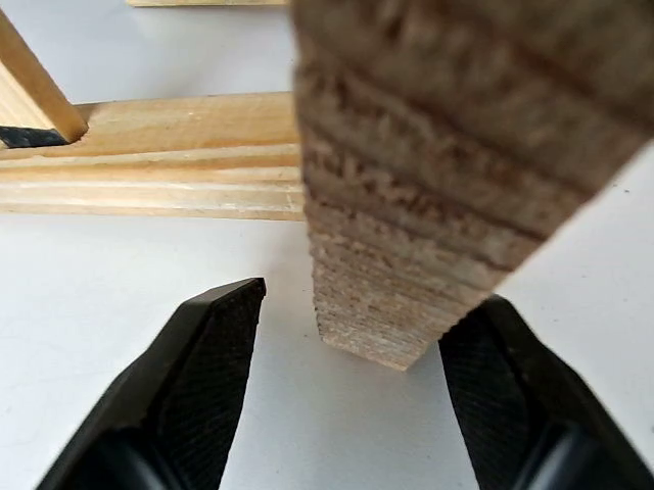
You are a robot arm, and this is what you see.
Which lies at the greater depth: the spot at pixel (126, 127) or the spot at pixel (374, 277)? the spot at pixel (126, 127)
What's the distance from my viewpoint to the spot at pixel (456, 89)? approximately 3.4 centimetres
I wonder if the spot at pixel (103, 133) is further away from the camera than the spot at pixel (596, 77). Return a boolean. true
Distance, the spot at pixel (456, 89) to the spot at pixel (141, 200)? approximately 12.6 centimetres
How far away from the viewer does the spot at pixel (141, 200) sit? approximately 12.2 centimetres
